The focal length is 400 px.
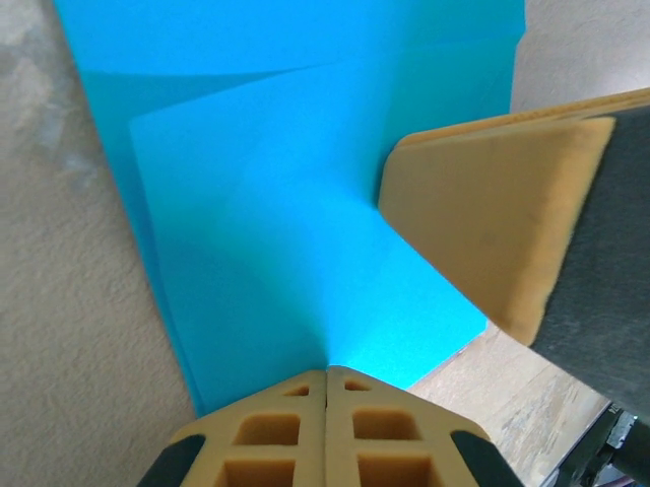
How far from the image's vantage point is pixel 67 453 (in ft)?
0.21

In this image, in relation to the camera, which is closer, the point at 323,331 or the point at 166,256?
the point at 166,256

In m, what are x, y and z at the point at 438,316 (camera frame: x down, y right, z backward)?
(0.023, 0.035, -0.119)

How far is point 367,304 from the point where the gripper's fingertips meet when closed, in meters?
0.02

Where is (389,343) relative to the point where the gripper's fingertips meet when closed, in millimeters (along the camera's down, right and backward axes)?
(-6, 18, -14)

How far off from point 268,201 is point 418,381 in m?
0.09

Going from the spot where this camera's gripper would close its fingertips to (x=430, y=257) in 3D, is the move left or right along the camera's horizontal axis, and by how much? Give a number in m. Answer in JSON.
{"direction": "right", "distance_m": 0.020}

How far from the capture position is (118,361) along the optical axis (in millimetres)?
64

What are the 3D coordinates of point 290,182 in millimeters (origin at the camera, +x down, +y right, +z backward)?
(-11, -5, -72)

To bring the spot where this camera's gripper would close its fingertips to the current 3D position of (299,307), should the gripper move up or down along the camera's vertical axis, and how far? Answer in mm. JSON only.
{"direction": "up", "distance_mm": 20}

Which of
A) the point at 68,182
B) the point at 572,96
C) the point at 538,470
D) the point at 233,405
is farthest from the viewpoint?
the point at 538,470

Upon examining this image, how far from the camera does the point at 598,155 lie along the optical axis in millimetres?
52

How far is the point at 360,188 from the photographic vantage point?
0.270ft

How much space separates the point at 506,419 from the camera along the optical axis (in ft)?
0.64

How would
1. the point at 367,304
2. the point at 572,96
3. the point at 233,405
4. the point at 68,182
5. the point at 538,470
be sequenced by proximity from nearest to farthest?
the point at 68,182, the point at 233,405, the point at 367,304, the point at 572,96, the point at 538,470

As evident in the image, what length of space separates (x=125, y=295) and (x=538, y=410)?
24.5 centimetres

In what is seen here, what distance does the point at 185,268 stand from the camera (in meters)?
0.07

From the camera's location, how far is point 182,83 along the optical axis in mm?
55

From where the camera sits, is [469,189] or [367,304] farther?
[367,304]

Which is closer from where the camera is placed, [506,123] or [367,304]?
[506,123]

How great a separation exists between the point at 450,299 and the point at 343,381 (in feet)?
0.17

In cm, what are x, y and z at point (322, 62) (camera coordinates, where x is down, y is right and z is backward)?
(-3.1, 0.0, -6.7)

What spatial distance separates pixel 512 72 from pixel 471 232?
59 millimetres

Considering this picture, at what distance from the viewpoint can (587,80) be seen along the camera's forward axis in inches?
5.05

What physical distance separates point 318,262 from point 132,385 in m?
0.04

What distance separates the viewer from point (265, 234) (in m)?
0.07
